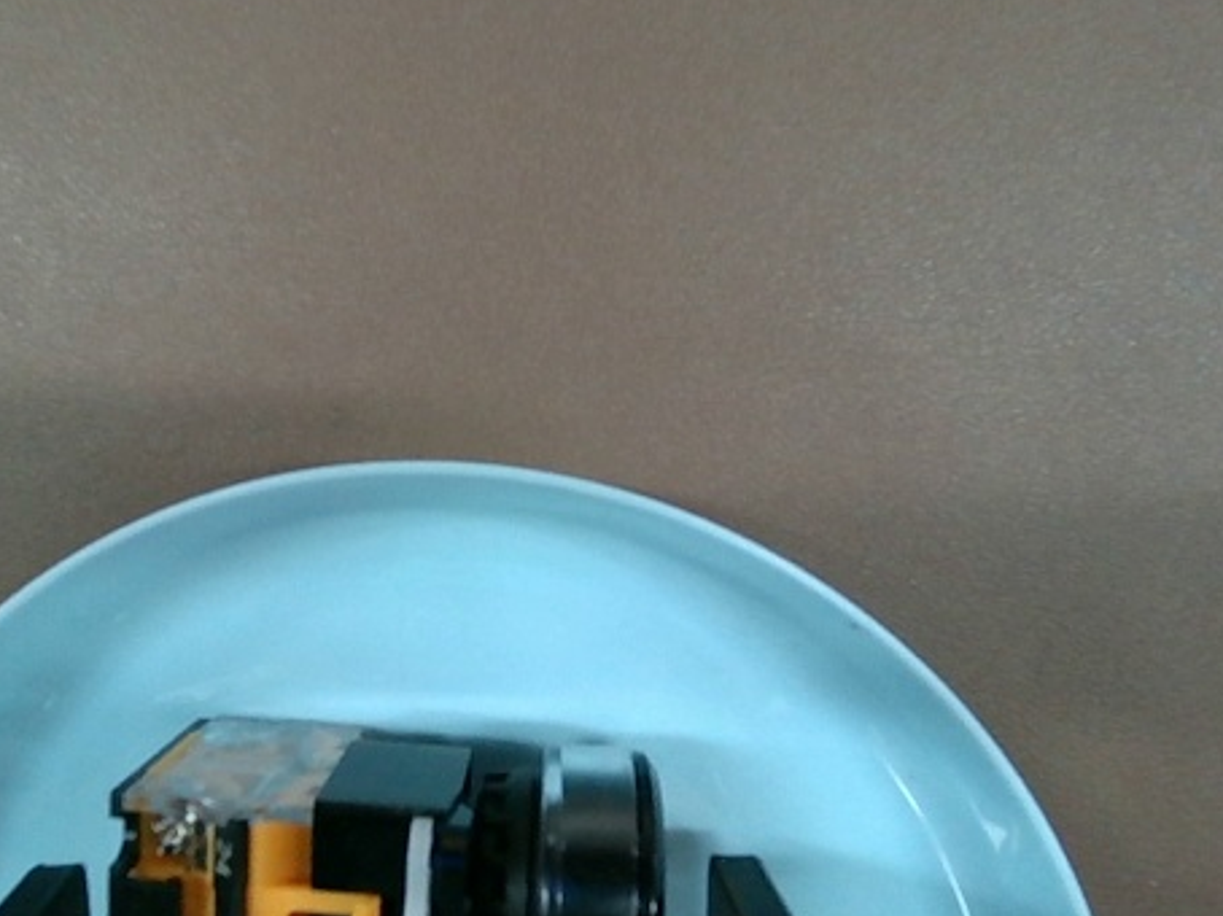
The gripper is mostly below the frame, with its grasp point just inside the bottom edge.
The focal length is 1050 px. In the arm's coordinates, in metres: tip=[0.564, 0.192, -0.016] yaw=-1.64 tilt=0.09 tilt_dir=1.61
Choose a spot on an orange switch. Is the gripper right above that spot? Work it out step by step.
Orange switch: pixel (383, 893)
Going straight down, the gripper lands at: (406, 880)
Error right in the picture ≈ 0.004 m
Error up in the picture ≈ 0.018 m
Picture right, in the arm's axes = (cos(yaw), sin(yaw)) = (cos(-1.64), sin(-1.64)) = (-0.069, -0.998)
Picture up, in the arm's axes = (-sin(yaw), cos(yaw)) = (0.998, -0.069)
Move = error right · picture right + error up · picture up = 0.004 · (-0.069, -0.998) + 0.018 · (0.998, -0.069) = (0.018, -0.005) m
New position = tip + move = (0.564, 0.192) + (0.018, -0.005) = (0.582, 0.187) m
Length of the move = √(0.018² + (-0.005)²) = 0.019 m
Lined up (within 0.02 m)? 0.019 < 0.02, so yes
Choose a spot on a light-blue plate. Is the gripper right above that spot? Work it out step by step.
Light-blue plate: pixel (410, 585)
Going straight down, the gripper lands at: (406, 880)
Error right in the picture ≈ 0.003 m
Error up in the picture ≈ 0.048 m
Picture right, in the arm's axes = (cos(yaw), sin(yaw)) = (cos(-1.64), sin(-1.64)) = (-0.069, -0.998)
Picture up, in the arm's axes = (-sin(yaw), cos(yaw)) = (0.998, -0.069)
Move = error right · picture right + error up · picture up = 0.003 · (-0.069, -0.998) + 0.048 · (0.998, -0.069) = (0.048, -0.006) m
New position = tip + move = (0.564, 0.192) + (0.048, -0.006) = (0.612, 0.186) m
Length of the move = √(0.048² + (-0.006)²) = 0.048 m
Lined up (within 0.02 m)? 0.048 ≥ 0.02, so no
